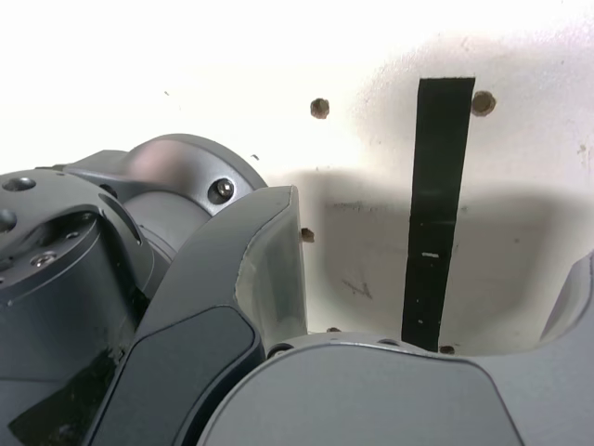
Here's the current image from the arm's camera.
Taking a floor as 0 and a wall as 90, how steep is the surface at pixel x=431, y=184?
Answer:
0 deg.
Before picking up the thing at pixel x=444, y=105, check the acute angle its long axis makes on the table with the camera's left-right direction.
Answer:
85 deg.
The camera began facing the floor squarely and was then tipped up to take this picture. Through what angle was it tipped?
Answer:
35 deg.
